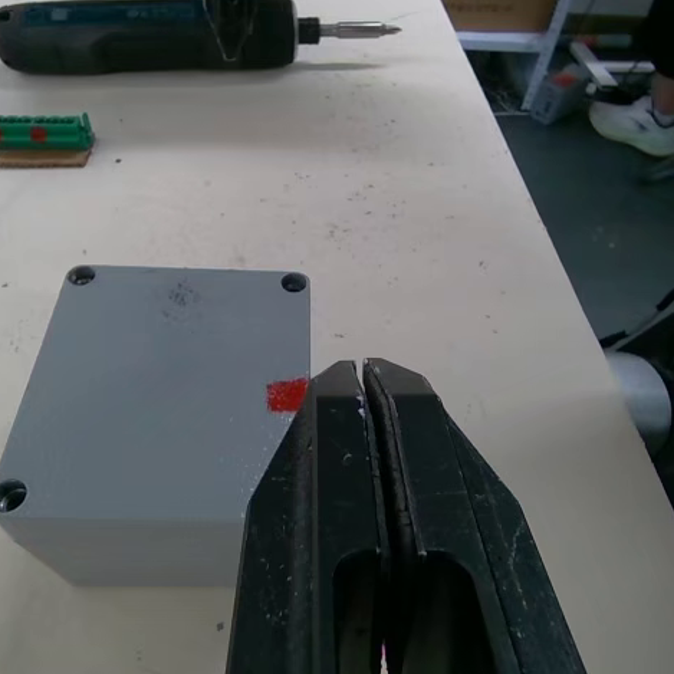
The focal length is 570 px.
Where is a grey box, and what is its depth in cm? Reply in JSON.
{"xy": [148, 433], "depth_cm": 13.5}
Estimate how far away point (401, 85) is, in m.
0.348
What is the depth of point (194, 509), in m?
0.124
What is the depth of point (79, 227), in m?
0.255
